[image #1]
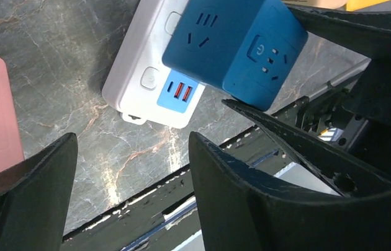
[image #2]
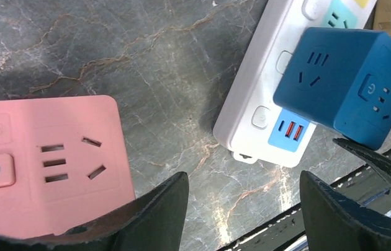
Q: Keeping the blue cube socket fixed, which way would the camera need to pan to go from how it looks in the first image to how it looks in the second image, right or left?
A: left
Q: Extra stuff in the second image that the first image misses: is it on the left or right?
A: left
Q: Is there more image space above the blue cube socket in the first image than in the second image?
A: no
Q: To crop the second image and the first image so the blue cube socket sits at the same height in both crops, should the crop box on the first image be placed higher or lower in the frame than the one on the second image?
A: higher
